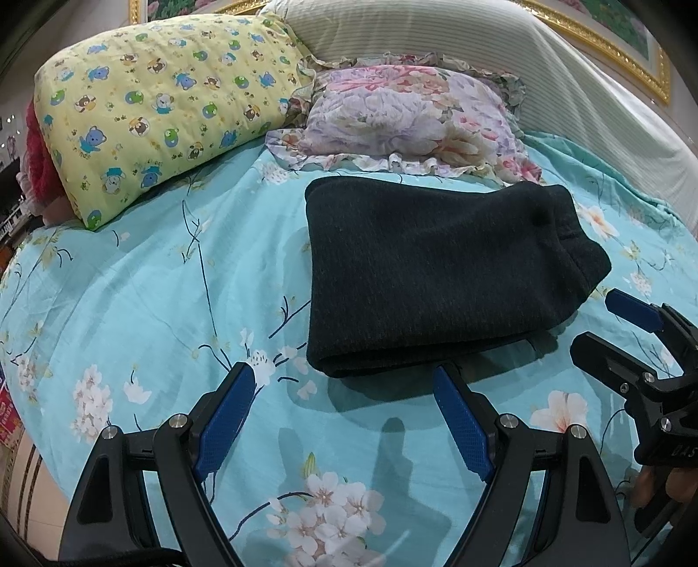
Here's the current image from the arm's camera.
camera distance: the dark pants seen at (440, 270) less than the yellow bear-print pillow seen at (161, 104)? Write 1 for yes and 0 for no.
1
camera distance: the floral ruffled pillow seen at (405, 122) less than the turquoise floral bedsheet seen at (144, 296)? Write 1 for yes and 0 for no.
0
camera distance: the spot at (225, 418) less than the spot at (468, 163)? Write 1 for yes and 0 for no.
1
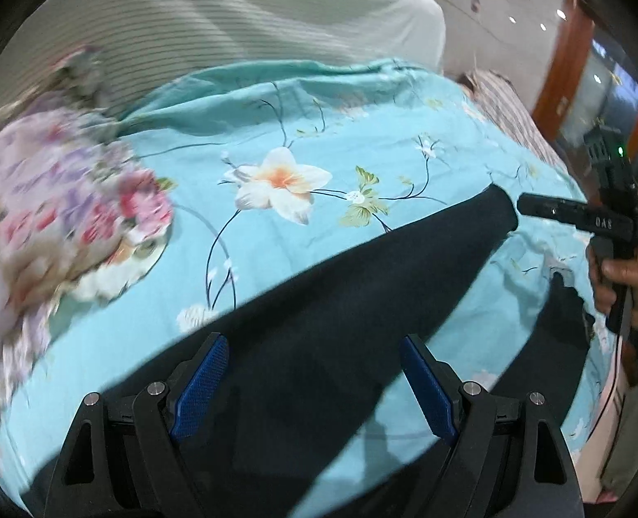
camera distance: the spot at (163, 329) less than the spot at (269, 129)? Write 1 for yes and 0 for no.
1
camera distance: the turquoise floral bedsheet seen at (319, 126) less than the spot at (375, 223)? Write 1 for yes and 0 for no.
0
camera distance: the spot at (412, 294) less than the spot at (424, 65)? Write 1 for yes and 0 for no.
1
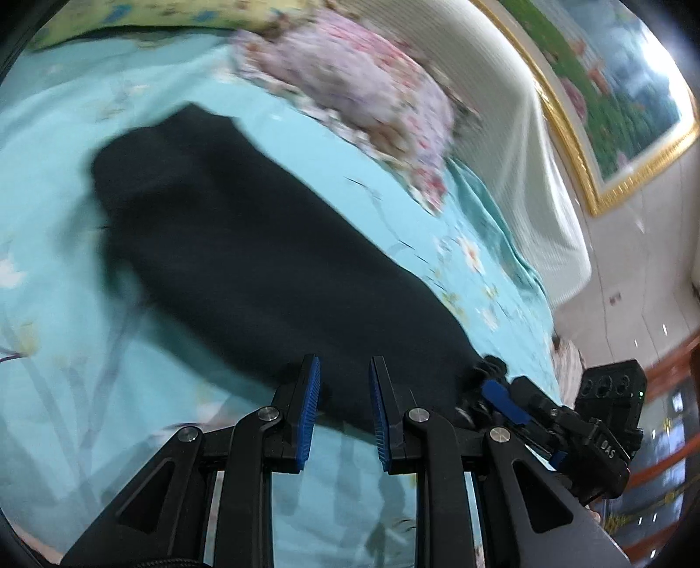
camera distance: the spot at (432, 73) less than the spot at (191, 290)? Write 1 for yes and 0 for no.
0
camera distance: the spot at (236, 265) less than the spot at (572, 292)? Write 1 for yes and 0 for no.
1
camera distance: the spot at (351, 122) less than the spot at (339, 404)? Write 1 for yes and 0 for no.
0
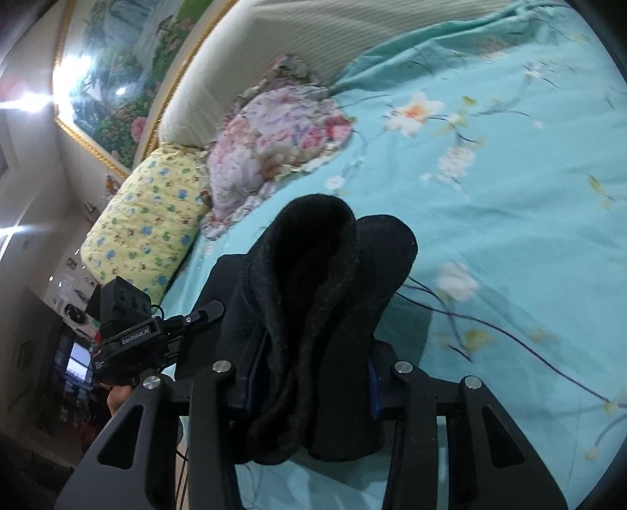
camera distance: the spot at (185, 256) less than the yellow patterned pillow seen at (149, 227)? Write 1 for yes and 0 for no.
0
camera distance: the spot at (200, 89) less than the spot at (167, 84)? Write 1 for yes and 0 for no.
1
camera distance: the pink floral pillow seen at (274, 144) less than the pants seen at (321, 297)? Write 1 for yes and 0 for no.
0
